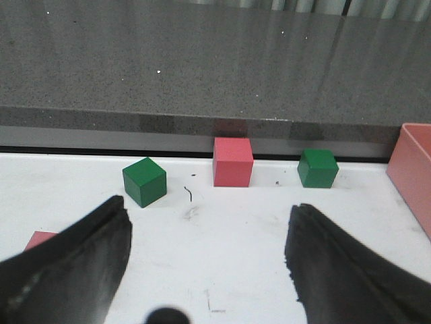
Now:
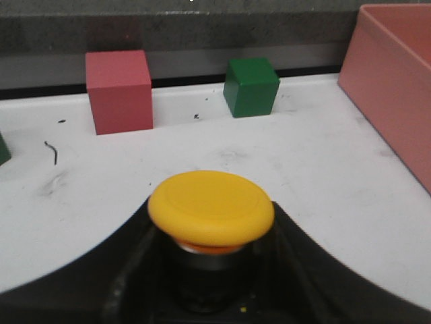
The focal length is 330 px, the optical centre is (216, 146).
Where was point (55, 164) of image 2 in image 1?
[191, 201]
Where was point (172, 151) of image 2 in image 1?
[260, 204]
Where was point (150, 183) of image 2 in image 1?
[246, 222]
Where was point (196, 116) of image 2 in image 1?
[277, 182]
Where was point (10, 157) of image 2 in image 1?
[166, 193]
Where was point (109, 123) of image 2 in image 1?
[222, 181]
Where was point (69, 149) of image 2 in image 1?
[198, 194]
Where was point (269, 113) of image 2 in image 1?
[330, 187]
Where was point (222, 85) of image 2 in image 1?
[297, 163]
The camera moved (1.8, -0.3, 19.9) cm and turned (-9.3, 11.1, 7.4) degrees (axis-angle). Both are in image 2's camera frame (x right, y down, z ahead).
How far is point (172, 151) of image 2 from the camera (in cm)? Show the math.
Match in image 1: (260, 204)
Lens distortion: small
With the camera's turn undone = (260, 204) rotated by (9.3, -11.1, -7.4) degrees = (199, 148)
Shift in x = 199 - 172 = 27 px
Pixels from centre = 199 - 216 = -17 px
Depth = (focal length × move right - pixels from centre × move ahead) / shift = (330 × 1.8 - (-17) × 19.9) / 27 = (594 - (-338.3)) / 27 = 932.3 / 27 = 34.5 cm
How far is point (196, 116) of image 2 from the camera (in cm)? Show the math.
Match in image 1: (277, 182)
Lens distortion: small
With the camera's turn undone = (277, 182) rotated by (9.3, -11.1, -7.4) degrees = (213, 124)
Shift in x = 213 - 196 = 17 px
Pixels from centre = 213 - 216 = -3 px
Depth = (focal length × move right - pixels from centre × move ahead) / shift = (330 × 1.8 - (-3) × 19.9) / 17 = (594 - (-59.7)) / 17 = 653.7 / 17 = 38.5 cm
